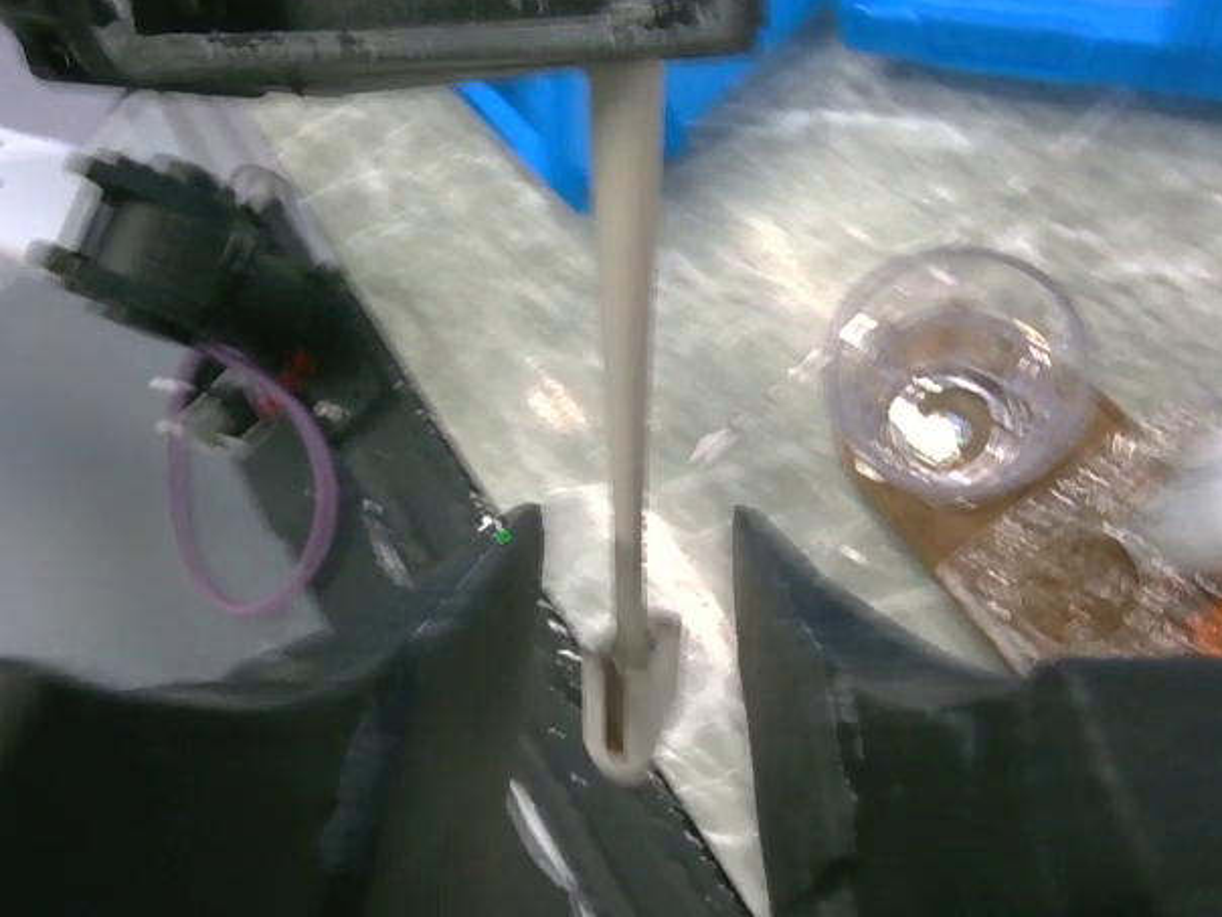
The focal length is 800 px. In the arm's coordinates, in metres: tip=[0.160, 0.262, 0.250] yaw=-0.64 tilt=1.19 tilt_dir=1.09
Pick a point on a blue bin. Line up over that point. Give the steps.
Blue bin: at (1073, 15)
Going straight down, the gripper lands at: (634, 525)
Gap right in the image ~ 0.121 m
Gap up in the image ~ 0.240 m
Image right, in the arm's axes = (cos(yaw), sin(yaw)) = (cos(-0.64), sin(-0.64)) = (0.802, -0.597)
Image up, in the arm's axes = (-sin(yaw), cos(yaw)) = (0.597, 0.802)
Move = gap right * image right + gap up * image up = 0.121 * (0.802, -0.597) + 0.240 * (0.597, 0.802) = (0.240, 0.120) m
Target = tip + move = (0.160, 0.262) + (0.240, 0.120) = (0.400, 0.382) m
Distance to move = sqrt(0.240**2 + 0.120**2) = 0.268 m
Already lined up (within 0.02 m)? 0.268 >= 0.02, so no
